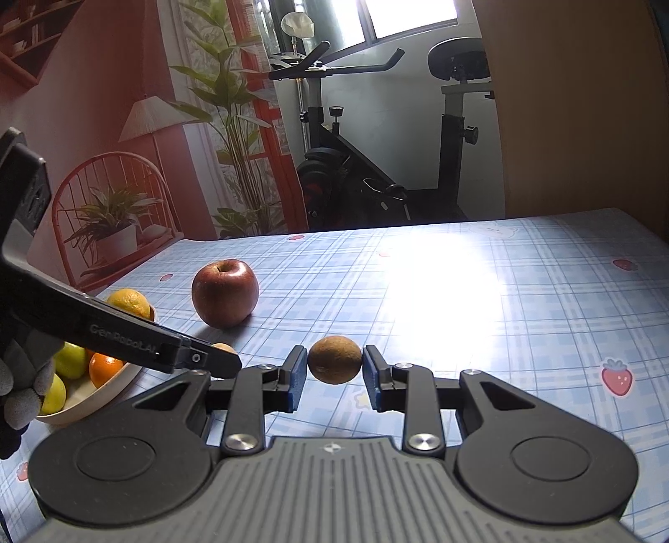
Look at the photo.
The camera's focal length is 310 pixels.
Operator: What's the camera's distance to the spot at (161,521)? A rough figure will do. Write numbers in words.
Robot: three centimetres
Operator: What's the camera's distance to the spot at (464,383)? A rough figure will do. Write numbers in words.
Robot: eight centimetres
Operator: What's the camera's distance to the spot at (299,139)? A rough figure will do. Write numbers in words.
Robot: one hundred forty-one centimetres
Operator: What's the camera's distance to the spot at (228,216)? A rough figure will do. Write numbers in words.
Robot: one hundred seven centimetres
